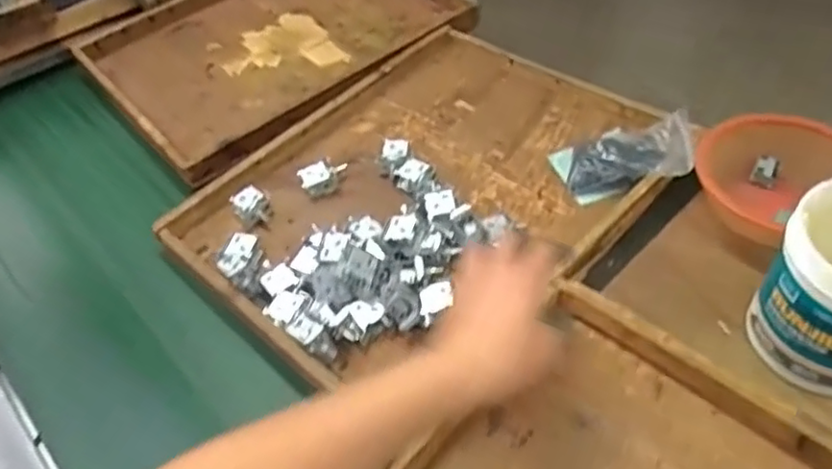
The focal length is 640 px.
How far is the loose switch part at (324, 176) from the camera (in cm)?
77.2
